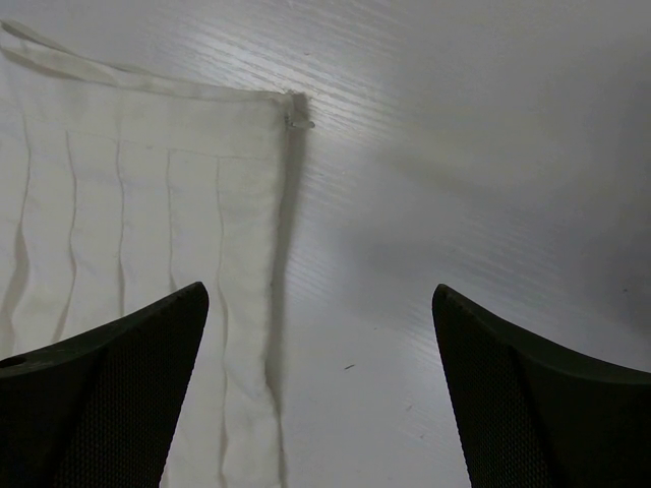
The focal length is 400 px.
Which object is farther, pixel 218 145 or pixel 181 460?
pixel 181 460

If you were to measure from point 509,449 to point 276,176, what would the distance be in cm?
17.8

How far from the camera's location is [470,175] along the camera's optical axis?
0.656ft

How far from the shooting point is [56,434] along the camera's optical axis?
0.069m

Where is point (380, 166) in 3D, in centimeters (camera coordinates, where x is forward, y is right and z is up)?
(21.0, 2.4, 3.9)

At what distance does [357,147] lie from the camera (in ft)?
0.689

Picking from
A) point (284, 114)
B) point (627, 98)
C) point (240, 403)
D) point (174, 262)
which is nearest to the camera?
point (627, 98)

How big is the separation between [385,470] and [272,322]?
0.130m

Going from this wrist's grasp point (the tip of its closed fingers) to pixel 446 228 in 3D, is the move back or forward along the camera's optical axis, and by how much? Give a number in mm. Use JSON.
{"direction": "forward", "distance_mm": 62}

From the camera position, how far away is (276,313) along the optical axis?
0.839 feet

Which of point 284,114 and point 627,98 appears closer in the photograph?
point 627,98

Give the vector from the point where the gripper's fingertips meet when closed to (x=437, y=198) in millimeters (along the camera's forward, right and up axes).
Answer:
(58, 59, 41)

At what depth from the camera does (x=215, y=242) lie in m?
0.249

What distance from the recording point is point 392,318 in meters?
0.236

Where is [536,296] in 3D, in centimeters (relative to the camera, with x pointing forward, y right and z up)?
(21.0, 10.7, -2.9)

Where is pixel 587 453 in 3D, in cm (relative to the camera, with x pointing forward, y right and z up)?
(6.0, 3.9, -3.2)

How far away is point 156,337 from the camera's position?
106 mm

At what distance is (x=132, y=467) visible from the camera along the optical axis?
3.71 inches

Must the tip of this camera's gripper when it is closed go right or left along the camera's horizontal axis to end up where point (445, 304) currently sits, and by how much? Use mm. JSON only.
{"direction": "right", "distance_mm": 42}

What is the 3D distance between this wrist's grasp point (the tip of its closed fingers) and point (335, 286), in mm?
90

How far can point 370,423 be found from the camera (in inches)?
10.37

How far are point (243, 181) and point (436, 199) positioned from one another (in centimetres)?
10.9

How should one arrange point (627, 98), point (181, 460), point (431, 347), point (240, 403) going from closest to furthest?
point (627, 98) → point (431, 347) → point (240, 403) → point (181, 460)

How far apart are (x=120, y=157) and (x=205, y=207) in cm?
6.3

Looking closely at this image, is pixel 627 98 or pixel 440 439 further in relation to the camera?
pixel 440 439

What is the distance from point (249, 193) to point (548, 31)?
0.168 meters

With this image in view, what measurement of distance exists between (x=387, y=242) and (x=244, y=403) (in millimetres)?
162
